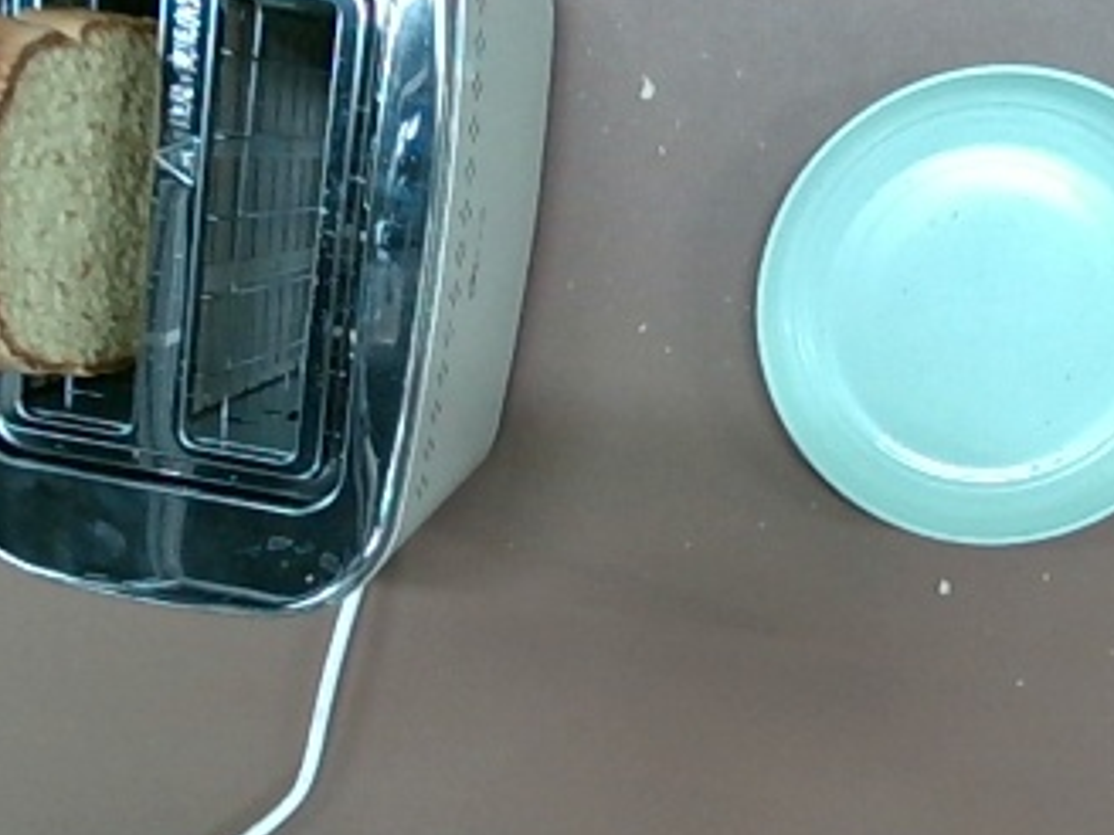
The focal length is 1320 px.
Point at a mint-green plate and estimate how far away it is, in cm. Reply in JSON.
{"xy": [996, 300], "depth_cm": 55.9}
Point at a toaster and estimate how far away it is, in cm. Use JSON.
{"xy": [229, 188], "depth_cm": 40.2}
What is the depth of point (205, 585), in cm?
41.6
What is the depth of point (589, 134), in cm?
55.7
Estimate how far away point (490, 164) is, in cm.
45.0
